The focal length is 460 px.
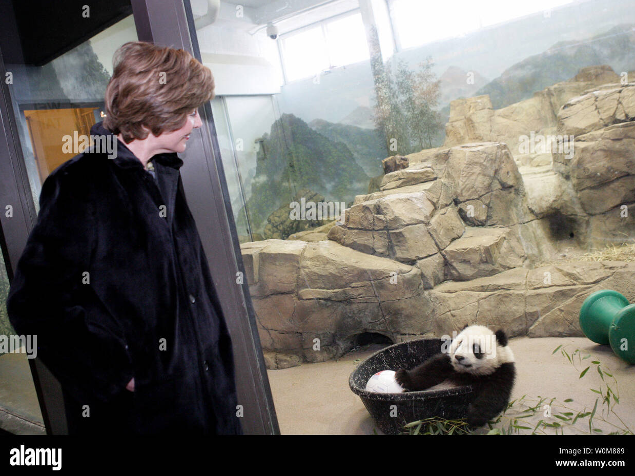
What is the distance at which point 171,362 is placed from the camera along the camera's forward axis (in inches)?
52.3

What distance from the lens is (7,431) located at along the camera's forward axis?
3.41m

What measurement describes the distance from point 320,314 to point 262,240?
0.42 m

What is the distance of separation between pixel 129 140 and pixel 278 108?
768 mm

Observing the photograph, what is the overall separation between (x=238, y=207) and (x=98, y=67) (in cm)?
110

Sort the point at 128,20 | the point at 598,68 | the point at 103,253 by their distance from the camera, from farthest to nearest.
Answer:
1. the point at 128,20
2. the point at 598,68
3. the point at 103,253

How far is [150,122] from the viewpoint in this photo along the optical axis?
1.30 meters

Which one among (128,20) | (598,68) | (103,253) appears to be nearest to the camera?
(103,253)

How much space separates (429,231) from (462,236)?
0.42 ft

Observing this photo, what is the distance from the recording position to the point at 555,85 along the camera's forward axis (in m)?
1.65

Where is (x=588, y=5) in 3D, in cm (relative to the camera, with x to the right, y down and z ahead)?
(92, -79, 158)

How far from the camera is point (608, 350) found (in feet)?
5.61

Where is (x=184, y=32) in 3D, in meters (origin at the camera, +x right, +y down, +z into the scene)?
(-0.50, -0.78, 1.75)

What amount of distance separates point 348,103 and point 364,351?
1.05m

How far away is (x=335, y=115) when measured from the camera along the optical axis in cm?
189

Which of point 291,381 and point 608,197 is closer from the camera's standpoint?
point 608,197

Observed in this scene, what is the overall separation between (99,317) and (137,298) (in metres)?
0.11

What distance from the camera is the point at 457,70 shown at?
68.1 inches

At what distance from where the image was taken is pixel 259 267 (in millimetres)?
2071

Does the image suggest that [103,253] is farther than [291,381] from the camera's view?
No

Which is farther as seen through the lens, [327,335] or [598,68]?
[327,335]

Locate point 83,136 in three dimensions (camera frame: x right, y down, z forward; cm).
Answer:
(-129, -56, 255)
